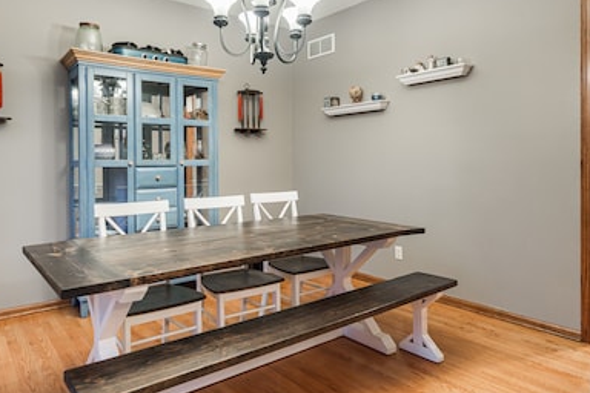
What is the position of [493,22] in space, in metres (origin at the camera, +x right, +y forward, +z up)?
(1.39, 2.98, 1.23)

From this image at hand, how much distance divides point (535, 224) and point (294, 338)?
1.96 metres

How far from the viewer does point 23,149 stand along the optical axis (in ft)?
9.82

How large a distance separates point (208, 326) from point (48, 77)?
86.6 inches

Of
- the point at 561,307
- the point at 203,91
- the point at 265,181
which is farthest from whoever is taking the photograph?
the point at 265,181

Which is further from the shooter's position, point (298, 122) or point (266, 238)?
point (298, 122)

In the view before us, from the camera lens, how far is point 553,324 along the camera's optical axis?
2.84 metres

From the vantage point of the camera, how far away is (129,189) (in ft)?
10.6

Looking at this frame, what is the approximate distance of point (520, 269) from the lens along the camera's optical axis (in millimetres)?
2978

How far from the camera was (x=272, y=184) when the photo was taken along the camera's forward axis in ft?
14.9

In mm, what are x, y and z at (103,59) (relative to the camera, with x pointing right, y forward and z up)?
(-1400, 2964, 1007)

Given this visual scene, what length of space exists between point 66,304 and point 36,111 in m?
1.50

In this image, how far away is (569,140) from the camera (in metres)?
2.69

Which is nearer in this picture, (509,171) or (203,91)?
(509,171)

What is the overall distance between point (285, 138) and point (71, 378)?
137 inches

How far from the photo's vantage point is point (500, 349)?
2.62 metres

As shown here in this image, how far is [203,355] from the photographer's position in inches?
63.2

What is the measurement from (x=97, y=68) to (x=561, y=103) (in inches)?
124

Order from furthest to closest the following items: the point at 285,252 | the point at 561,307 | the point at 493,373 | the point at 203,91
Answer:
the point at 203,91
the point at 561,307
the point at 493,373
the point at 285,252

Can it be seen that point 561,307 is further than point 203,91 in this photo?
No

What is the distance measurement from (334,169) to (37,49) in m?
2.74

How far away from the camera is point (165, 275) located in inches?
61.7

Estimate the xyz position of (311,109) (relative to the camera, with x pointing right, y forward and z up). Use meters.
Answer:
(0.16, 4.43, 0.93)
